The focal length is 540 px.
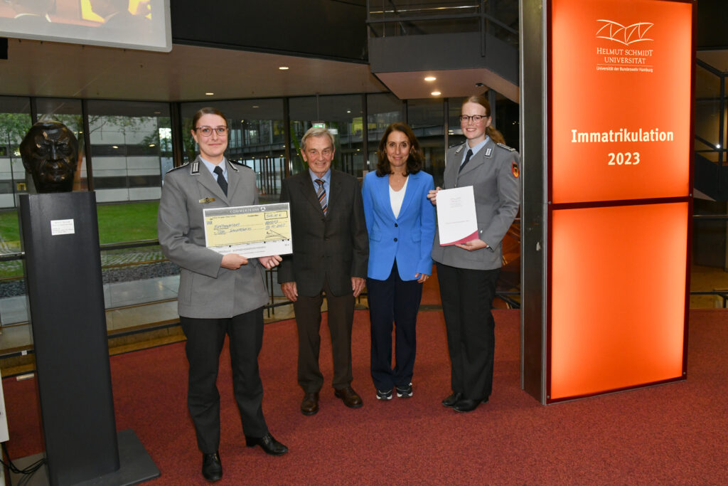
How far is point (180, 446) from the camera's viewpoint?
115 inches

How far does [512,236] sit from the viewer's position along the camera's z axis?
624 cm

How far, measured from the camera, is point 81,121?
1080 centimetres

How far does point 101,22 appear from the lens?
4219 mm

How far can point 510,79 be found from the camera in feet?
22.3

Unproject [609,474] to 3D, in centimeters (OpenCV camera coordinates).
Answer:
(114, 107, 252)

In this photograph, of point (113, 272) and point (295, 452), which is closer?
point (295, 452)

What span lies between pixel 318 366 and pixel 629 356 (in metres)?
1.97

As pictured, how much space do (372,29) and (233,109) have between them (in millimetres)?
5608

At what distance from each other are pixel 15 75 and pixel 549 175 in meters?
8.43

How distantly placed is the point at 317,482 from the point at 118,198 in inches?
407

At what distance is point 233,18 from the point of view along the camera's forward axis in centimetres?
683

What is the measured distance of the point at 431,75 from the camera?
730 cm

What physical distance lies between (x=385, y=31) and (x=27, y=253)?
553cm

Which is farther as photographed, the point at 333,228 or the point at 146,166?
the point at 146,166

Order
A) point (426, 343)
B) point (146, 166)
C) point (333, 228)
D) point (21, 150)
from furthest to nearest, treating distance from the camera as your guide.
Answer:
point (146, 166)
point (426, 343)
point (333, 228)
point (21, 150)

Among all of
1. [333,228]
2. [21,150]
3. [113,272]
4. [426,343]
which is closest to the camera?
[21,150]

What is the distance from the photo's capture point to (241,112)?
11.7 m

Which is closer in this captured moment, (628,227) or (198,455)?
(198,455)

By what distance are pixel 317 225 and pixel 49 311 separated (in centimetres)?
137

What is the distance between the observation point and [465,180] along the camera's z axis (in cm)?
313

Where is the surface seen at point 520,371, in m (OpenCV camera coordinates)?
(1.07, 0.88, 3.73)

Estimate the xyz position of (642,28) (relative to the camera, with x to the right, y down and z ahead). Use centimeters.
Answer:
(164, -126, 320)
